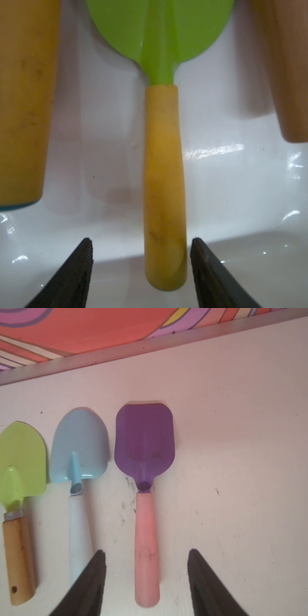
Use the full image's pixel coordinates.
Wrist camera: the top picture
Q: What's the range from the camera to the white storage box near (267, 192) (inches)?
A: Its depth is about 4.7 inches.
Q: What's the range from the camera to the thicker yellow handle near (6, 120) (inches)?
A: Its depth is about 2.1 inches.
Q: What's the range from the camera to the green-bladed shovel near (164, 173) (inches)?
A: Its depth is about 3.3 inches.
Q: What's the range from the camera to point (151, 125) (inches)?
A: Its depth is about 3.3 inches.
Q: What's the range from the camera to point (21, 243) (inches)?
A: Its depth is about 4.6 inches.
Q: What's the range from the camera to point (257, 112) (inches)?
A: Its depth is about 4.1 inches.
